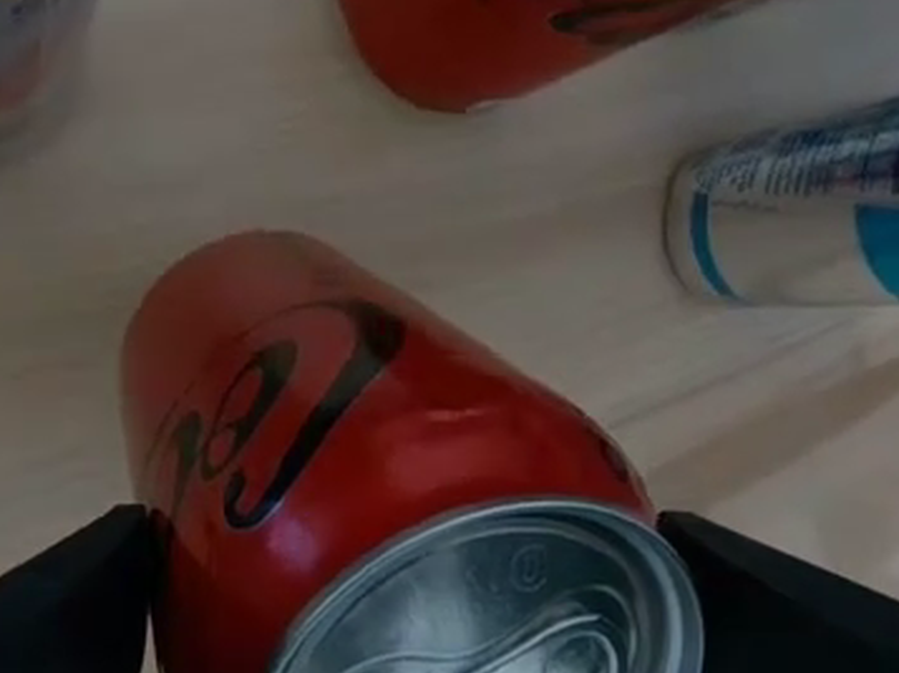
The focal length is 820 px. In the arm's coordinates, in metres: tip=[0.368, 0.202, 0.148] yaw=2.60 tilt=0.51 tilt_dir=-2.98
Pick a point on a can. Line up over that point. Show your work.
Can: at (431, 628)
Going straight down, the gripper lands at: (426, 556)
Offset right in the picture: about -0.011 m
Offset up in the picture: about -0.002 m
Picture right, in the arm's axes = (cos(yaw), sin(yaw)) = (cos(2.60), sin(2.60)) = (-0.857, 0.516)
Picture up, in the arm's axes = (-sin(yaw), cos(yaw)) = (-0.516, -0.857)
Move = offset right * picture right + offset up * picture up = -0.011 * (-0.857, 0.516) + (-0.002) * (-0.516, -0.857) = (0.010, -0.004) m
Target = tip + move = (0.368, 0.202) + (0.010, -0.004) = (0.378, 0.198) m
Distance to move = sqrt(0.010^2 + (-0.004)^2) = 0.011 m
Lined up before the move (within 0.02 m)? 0.011 < 0.02, so yes
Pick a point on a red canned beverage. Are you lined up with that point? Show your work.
Red canned beverage: at (477, 23)
Going straight down, the gripper lands at: (426, 556)
Offset right in the picture: about 0.039 m
Offset up in the picture: about 0.100 m
Picture right, in the arm's axes = (cos(yaw), sin(yaw)) = (cos(2.60), sin(2.60)) = (-0.857, 0.516)
Picture up, in the arm's axes = (-sin(yaw), cos(yaw)) = (-0.516, -0.857)
Move = offset right * picture right + offset up * picture up = 0.039 * (-0.857, 0.516) + 0.100 * (-0.516, -0.857) = (-0.085, -0.066) m
Target = tip + move = (0.368, 0.202) + (-0.085, -0.066) = (0.283, 0.136) m
Distance to move = sqrt((-0.085)^2 + (-0.066)^2) = 0.108 m
Lined up (within 0.02 m)? 0.108 >= 0.02, so no
